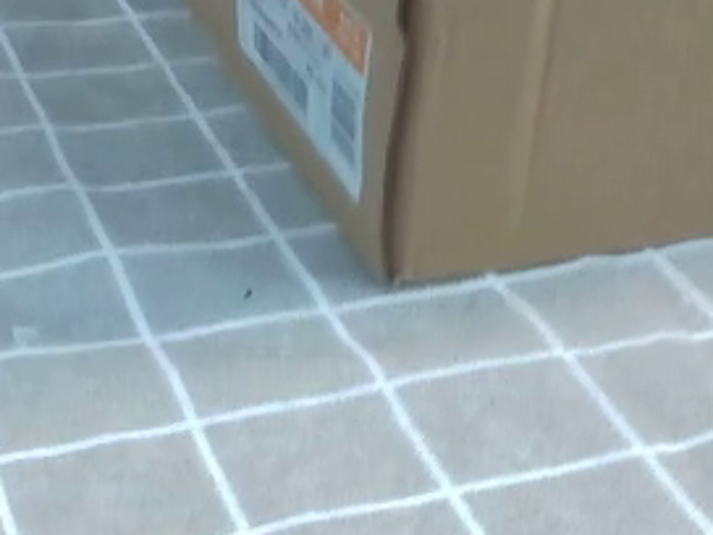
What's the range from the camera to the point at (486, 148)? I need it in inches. Roughly 16.1 inches.
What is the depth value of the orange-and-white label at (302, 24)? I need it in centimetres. Roughly 44.5 centimetres.
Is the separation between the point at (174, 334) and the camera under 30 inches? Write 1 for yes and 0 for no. 1
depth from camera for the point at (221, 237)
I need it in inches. Roughly 17.4 inches.
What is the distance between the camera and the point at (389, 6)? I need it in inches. Roughly 15.2 inches.
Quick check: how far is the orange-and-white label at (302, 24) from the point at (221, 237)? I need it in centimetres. Roughly 6.2 centimetres.
